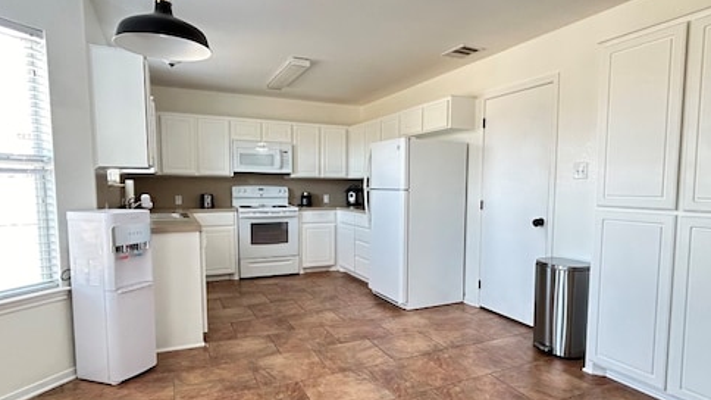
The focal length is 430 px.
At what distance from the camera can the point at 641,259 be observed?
7.88 feet

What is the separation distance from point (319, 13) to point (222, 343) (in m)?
2.65

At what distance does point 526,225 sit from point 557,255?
43cm

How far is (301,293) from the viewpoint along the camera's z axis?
5.07 m

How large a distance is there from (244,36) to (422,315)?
3.01m

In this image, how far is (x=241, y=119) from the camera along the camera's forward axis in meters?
6.09

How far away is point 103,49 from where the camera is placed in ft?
10.3

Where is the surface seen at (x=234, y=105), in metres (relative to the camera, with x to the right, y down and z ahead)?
(-1.69, -1.33, 6.35)

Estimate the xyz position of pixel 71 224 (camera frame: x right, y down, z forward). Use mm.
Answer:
(-1746, 159, 2825)

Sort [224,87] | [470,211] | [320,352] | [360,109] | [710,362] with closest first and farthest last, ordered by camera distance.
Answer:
[710,362], [320,352], [470,211], [224,87], [360,109]

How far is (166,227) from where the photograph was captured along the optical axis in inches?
134

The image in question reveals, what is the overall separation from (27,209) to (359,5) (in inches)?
97.0

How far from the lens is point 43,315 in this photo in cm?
273

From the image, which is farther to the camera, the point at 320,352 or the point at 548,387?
the point at 320,352

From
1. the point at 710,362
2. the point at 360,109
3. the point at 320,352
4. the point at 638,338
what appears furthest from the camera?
the point at 360,109

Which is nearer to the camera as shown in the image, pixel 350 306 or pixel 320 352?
pixel 320 352

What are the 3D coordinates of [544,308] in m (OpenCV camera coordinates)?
(1.44, 0.82, 3.09)

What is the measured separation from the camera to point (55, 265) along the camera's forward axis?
2.84 m

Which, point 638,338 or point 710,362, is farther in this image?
point 638,338

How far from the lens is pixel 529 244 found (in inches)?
144

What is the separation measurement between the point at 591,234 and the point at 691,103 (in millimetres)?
1164

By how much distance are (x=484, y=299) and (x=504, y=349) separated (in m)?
1.08

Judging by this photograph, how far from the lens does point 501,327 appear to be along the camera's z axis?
12.1ft
